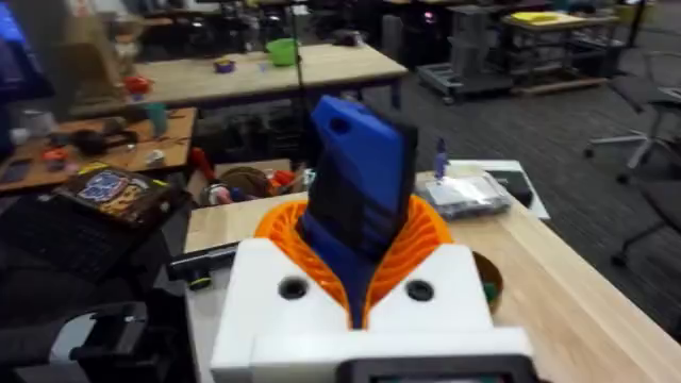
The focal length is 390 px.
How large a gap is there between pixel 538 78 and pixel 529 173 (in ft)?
7.154

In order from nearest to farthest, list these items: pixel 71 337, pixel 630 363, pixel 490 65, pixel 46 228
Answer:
pixel 71 337, pixel 630 363, pixel 46 228, pixel 490 65

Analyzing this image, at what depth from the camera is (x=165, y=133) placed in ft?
5.498

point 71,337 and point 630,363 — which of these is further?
point 630,363

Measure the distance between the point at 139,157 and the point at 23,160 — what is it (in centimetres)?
46.3

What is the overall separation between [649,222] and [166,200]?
8.157 ft

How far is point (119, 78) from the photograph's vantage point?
2266mm

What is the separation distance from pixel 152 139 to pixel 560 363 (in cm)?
160.1

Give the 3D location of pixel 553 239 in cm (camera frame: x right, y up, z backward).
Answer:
(43.5, -11.3, -81.1)

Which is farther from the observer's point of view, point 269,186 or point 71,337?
point 269,186

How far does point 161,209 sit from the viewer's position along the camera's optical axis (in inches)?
36.27

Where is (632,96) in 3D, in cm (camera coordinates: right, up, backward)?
(191.1, 59.7, -258.3)

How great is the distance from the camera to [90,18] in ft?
6.932

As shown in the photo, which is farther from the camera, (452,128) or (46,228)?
(452,128)

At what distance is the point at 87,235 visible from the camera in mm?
891

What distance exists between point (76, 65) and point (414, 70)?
3.940 meters

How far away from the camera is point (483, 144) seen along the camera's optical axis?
123.91 inches

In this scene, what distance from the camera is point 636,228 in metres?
2.155

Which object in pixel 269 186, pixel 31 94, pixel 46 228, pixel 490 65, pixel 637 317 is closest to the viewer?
pixel 637 317

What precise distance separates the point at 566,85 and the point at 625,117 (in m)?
0.762

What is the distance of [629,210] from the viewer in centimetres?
230.2

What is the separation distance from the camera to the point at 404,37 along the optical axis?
532.6 cm

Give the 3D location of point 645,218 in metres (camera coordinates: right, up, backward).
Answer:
(1.719, -0.188, -2.226)
